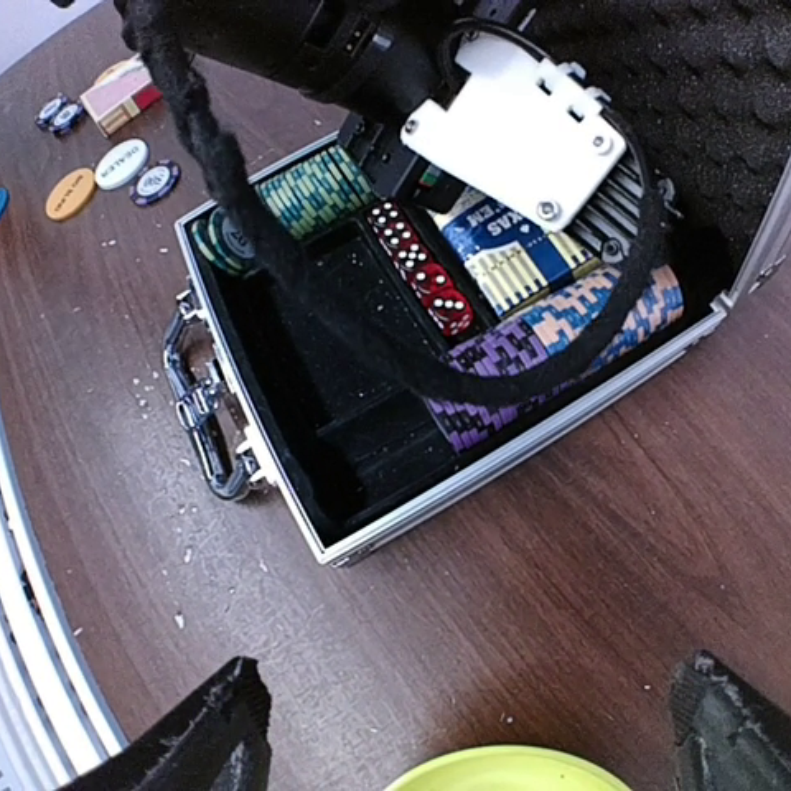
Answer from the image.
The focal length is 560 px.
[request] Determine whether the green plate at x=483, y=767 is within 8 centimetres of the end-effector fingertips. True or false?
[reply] False.
